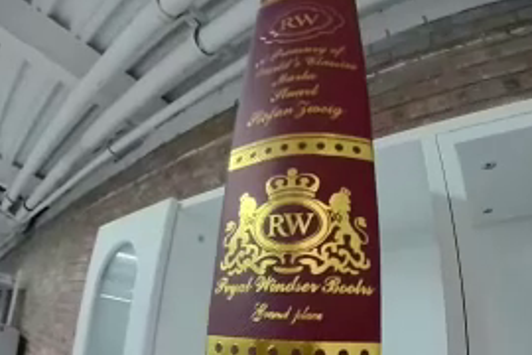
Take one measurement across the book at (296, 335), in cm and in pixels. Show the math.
Real span ≈ 4.9 cm
Edges: (208, 329), (381, 341)
Apparent span = √((381 - 208)² + (341 - 329)²) = 173 px
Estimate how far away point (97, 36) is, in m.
1.169
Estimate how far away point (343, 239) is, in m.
0.080
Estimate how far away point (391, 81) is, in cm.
74.3
